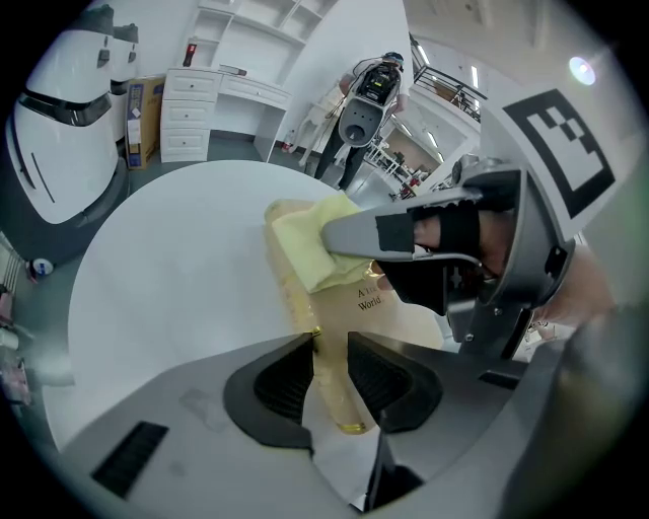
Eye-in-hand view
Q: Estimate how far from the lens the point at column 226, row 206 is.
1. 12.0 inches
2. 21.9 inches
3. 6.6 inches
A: 3. 6.6 inches
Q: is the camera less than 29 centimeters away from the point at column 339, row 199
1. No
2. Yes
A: 2. Yes
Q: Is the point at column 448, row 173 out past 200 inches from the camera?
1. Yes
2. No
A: 2. No
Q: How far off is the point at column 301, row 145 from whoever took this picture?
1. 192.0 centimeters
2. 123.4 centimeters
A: 1. 192.0 centimeters
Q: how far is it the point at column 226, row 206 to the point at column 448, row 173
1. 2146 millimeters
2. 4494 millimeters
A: 2. 4494 millimeters
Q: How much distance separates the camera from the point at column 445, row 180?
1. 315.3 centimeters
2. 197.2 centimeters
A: 1. 315.3 centimeters
